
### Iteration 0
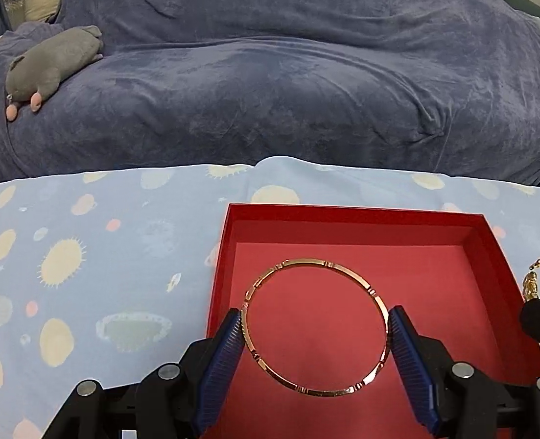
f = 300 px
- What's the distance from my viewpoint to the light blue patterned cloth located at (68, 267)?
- 26.3 centimetres
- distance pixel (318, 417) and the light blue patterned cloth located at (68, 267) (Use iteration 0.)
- 27.4 centimetres
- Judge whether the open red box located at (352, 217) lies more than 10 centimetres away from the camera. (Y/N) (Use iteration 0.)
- Y

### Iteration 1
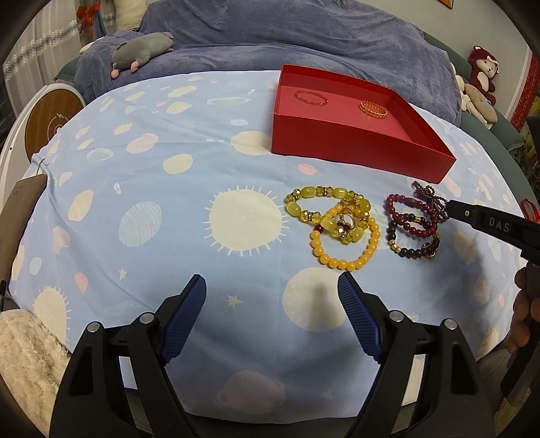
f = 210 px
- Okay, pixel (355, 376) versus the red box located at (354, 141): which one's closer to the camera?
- Pixel (355, 376)
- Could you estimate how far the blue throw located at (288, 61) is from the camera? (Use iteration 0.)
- 74.6 centimetres
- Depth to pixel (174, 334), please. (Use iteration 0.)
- 22.0 centimetres
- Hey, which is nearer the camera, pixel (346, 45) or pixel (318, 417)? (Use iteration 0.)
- Pixel (318, 417)
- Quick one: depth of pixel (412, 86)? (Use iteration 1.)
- 74.1 centimetres
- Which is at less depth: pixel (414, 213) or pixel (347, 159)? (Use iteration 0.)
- Pixel (414, 213)
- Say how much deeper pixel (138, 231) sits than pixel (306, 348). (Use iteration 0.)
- 8.5 centimetres
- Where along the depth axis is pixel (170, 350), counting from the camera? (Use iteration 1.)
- 6.3 centimetres
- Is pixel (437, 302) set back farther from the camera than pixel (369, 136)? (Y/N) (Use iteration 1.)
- N
